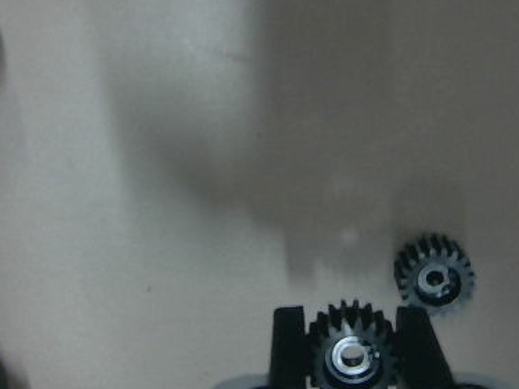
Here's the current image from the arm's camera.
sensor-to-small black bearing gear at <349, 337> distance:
14.6 centimeters
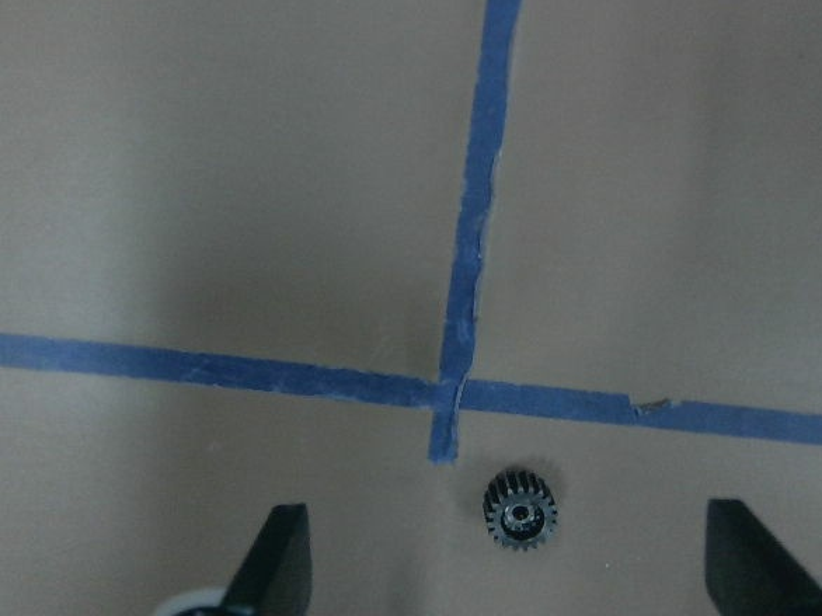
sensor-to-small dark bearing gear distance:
20.1 centimeters
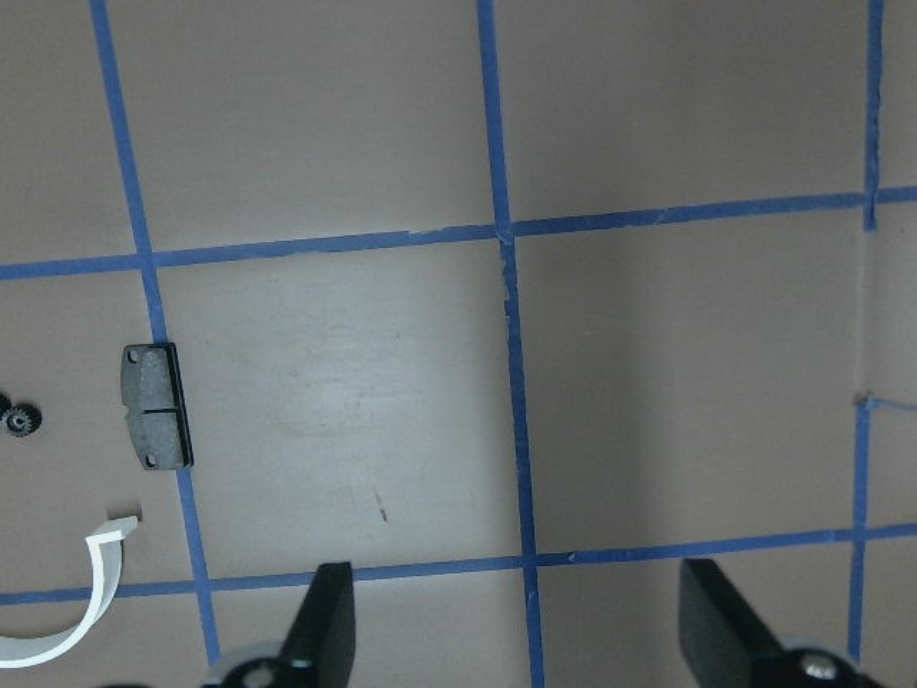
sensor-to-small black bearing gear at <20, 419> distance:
46.0 centimeters
